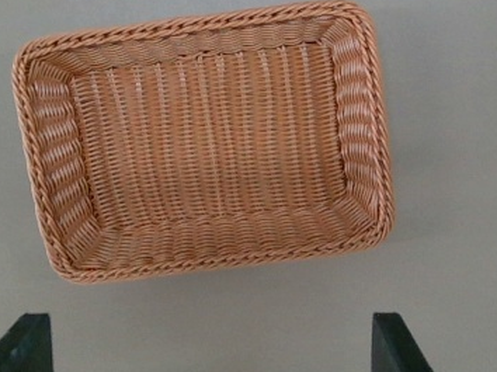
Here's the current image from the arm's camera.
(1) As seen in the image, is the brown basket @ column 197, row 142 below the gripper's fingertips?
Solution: no
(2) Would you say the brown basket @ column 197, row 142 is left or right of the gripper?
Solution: left
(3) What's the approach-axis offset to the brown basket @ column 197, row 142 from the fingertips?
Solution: 40.5 centimetres
